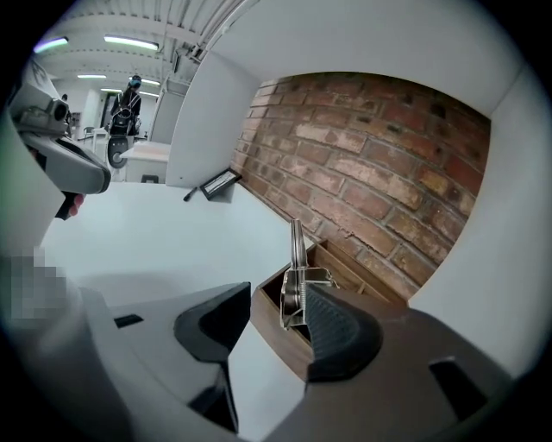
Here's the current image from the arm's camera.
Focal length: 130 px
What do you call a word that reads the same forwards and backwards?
A palindrome
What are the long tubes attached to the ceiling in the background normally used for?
Lighting the room
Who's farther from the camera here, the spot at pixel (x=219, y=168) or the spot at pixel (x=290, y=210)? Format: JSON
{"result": "spot at pixel (x=219, y=168)"}
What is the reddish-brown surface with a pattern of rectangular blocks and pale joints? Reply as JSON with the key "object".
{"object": "brick wall"}
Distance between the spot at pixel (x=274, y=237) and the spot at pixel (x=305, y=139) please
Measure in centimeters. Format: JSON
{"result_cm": 31.1}
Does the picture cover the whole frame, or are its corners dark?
The corners are dark, as in a fisheye lens view.
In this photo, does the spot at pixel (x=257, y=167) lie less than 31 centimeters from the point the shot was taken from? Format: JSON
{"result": false}
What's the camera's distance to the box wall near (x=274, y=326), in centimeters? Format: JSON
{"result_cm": 12.8}
